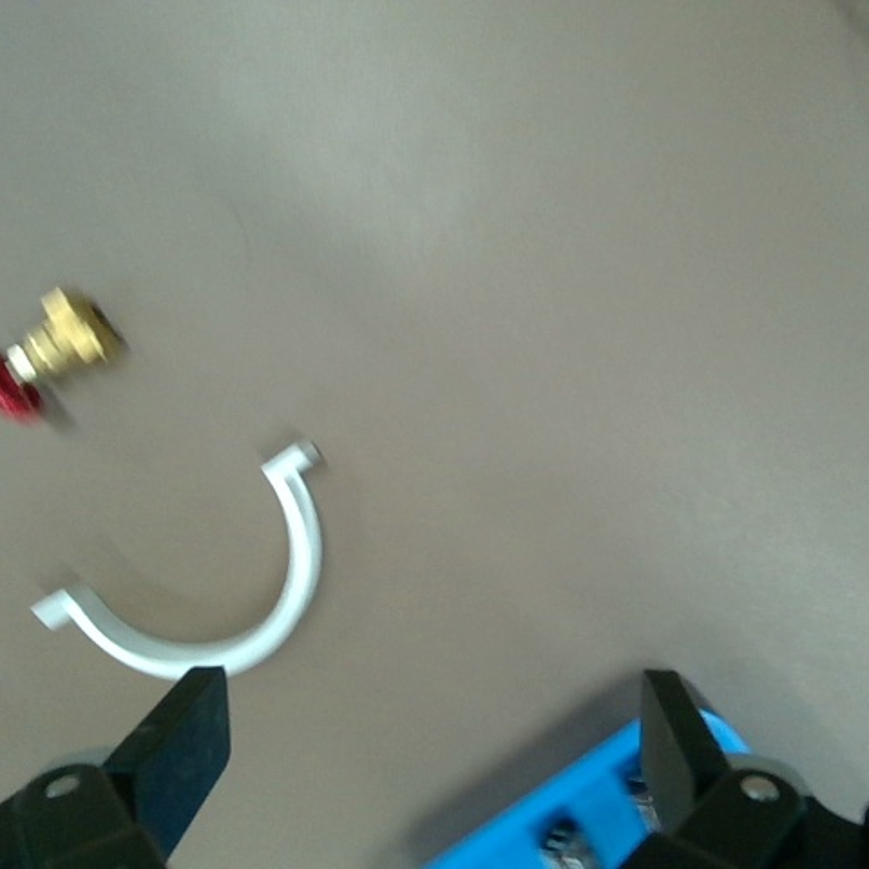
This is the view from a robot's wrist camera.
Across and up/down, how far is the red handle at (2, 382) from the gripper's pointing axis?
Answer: 10.1 inches left / 3.0 inches up
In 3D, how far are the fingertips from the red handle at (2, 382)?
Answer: 14.0 inches
